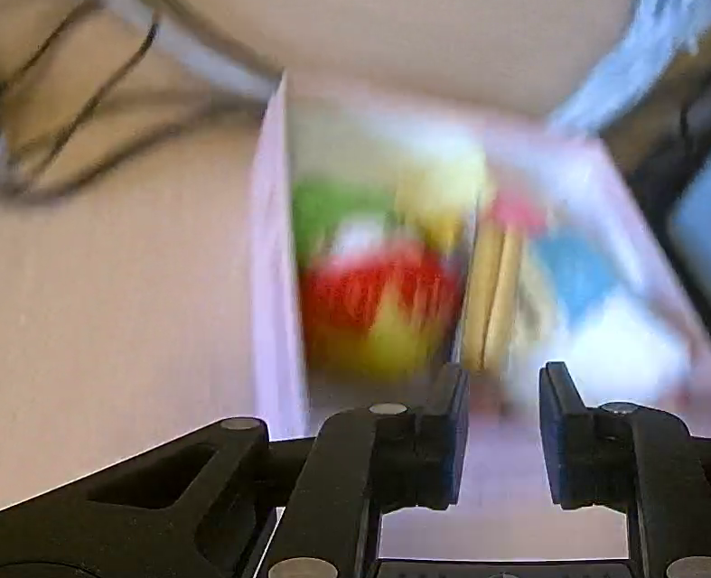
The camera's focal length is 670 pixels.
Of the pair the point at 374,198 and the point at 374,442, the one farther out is the point at 374,198.
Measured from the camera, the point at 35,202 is three hundred ten millimetres away.
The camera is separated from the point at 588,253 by three hundred thirty-three millimetres.
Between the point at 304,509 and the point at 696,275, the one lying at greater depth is the point at 696,275.
